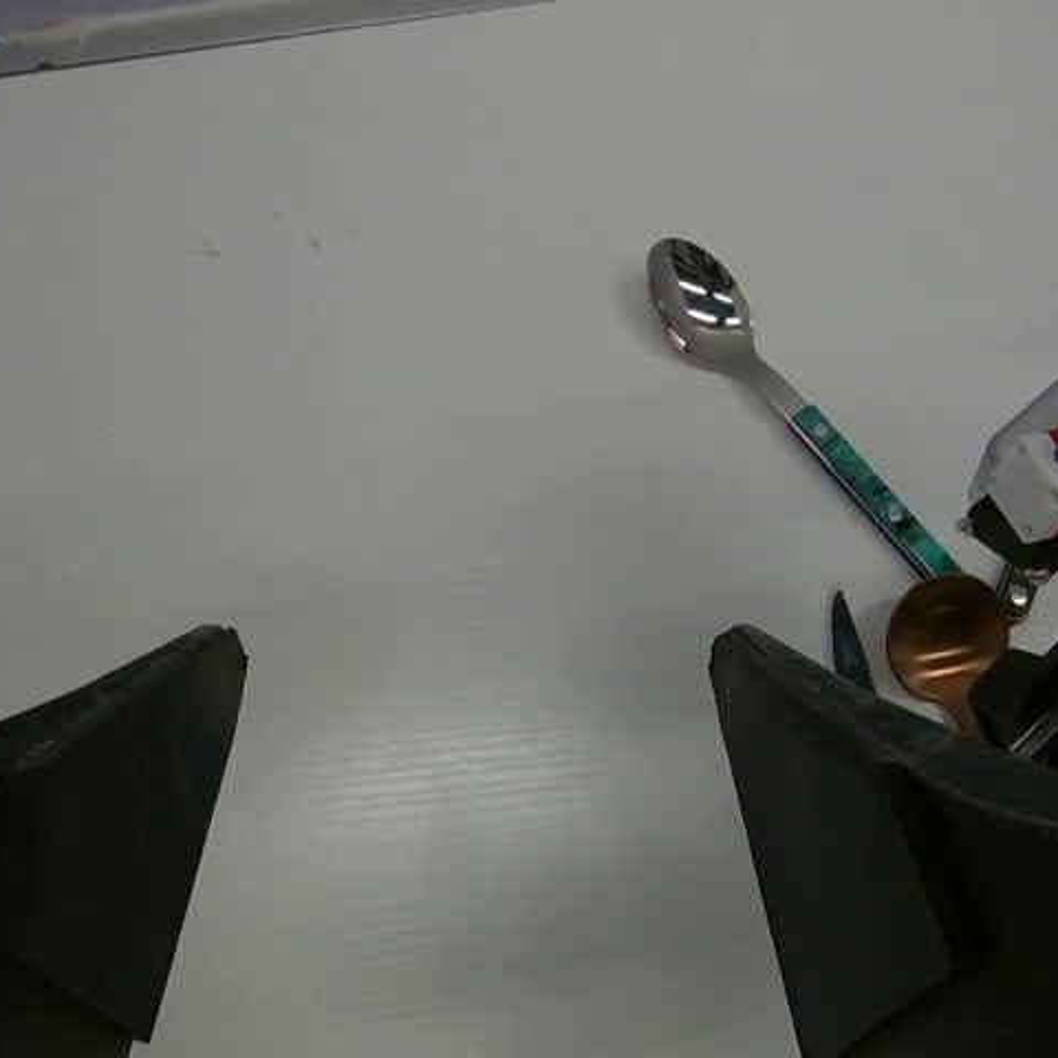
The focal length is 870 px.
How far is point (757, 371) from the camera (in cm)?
38.1
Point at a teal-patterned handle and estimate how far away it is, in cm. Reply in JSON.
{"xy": [838, 452], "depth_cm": 36.2}
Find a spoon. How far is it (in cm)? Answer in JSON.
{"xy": [951, 633], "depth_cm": 32.2}
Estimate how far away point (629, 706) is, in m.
0.343
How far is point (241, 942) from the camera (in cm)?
32.2
